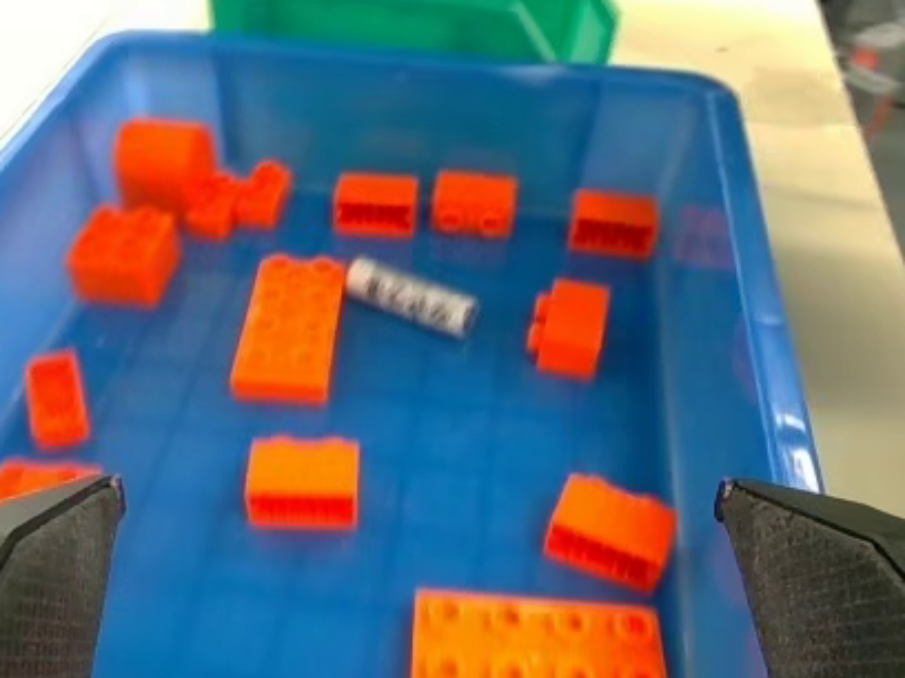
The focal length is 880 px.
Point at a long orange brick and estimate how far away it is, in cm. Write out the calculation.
Position in the image: (289, 324)
Edge pixels: (244, 322), (336, 337)
Size in the image = sqrt((336 - 244)^2 + (337 - 322)^2) = 93 px
True size: about 3.0 cm
Distance = focal length * true size / size in the image = 880 * 3.0 / 93 = 28.4 cm
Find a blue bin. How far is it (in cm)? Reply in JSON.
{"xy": [750, 348], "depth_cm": 21.5}
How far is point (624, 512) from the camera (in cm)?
23.1
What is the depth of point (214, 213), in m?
0.332
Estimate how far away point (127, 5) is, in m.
0.495
